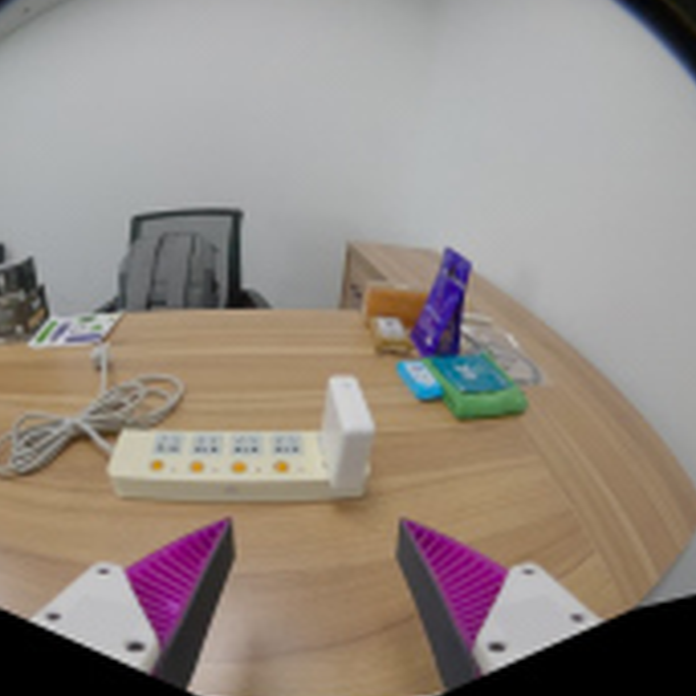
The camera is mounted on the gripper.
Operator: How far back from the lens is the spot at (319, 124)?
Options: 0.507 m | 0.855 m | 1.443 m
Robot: 1.443 m
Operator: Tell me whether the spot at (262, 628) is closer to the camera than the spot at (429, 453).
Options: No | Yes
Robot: Yes
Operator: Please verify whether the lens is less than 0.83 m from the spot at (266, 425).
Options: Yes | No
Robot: Yes
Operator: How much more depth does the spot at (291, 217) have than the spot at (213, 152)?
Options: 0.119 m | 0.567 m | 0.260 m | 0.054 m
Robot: 0.260 m
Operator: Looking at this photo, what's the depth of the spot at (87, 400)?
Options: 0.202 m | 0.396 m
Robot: 0.396 m
